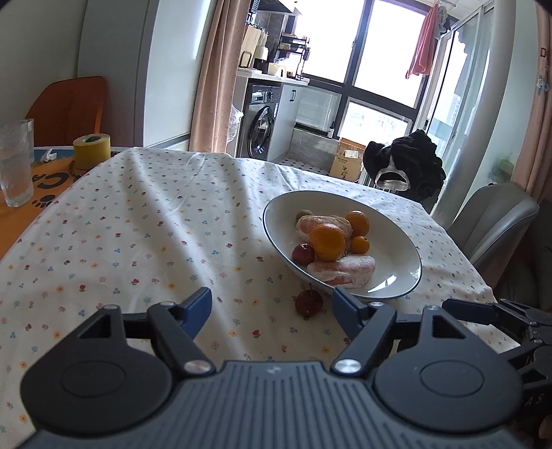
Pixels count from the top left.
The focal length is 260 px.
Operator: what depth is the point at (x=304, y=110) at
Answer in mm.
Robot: Around 2671 mm.
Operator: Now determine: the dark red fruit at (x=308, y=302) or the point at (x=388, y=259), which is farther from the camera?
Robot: The farther one is the point at (x=388, y=259).
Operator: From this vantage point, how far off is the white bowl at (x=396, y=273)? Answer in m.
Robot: Depth: 0.290 m.
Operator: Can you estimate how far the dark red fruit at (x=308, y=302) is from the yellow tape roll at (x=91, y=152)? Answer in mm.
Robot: Straight line: 448 mm.
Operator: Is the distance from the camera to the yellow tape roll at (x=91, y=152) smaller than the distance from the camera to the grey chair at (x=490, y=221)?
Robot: Yes.
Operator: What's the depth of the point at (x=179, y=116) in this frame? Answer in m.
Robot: It's about 1.021 m away.
